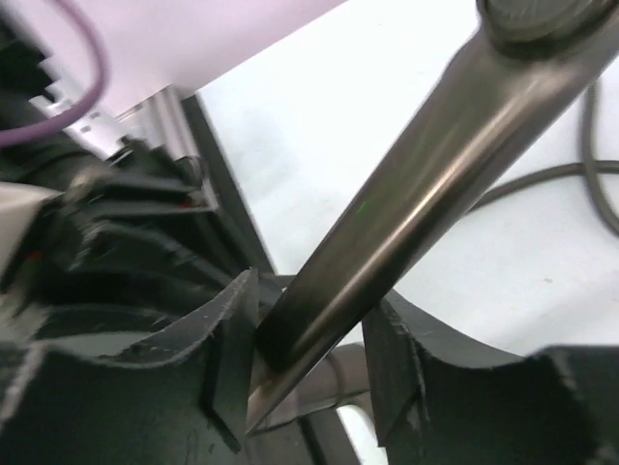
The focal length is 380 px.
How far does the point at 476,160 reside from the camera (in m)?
0.086

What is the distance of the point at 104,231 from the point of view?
0.146m

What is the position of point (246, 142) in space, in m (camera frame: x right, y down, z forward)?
(-0.104, -0.142, 0.585)

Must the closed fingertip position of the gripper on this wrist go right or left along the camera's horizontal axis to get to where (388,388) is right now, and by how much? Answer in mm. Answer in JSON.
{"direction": "right", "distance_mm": 21}

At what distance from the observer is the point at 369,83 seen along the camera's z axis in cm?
56.1

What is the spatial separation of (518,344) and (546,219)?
0.138 metres

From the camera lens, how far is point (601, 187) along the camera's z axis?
1.269 feet

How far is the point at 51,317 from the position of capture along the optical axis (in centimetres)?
15.1

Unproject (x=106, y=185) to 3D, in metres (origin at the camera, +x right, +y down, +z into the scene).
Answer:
(-0.089, -0.021, 0.162)

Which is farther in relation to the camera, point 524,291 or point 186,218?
point 524,291

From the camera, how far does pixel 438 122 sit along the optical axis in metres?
0.089

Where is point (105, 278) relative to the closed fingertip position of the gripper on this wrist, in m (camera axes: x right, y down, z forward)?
(-0.089, 0.002, 0.013)

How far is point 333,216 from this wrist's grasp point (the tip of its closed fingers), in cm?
33.3

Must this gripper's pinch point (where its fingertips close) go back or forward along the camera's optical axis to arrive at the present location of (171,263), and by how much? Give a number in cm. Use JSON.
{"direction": "forward", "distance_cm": 2.3}

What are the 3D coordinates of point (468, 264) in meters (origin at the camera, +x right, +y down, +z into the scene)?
(0.165, 0.032, 0.402)

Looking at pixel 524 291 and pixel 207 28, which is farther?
pixel 207 28

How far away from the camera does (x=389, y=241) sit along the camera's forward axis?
10.0cm

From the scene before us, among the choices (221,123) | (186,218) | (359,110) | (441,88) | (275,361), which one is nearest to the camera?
(441,88)

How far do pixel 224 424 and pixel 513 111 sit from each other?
0.337ft

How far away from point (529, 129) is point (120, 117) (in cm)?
78.6

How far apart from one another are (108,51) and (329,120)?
0.403 m

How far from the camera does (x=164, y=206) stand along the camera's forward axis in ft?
0.639

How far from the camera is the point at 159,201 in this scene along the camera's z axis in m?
0.199

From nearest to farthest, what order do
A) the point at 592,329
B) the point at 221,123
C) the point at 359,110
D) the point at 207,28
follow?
the point at 592,329 < the point at 359,110 < the point at 221,123 < the point at 207,28

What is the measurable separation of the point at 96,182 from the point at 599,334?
41.1 cm

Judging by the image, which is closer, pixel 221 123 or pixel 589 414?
pixel 589 414

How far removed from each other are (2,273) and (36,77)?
146 mm
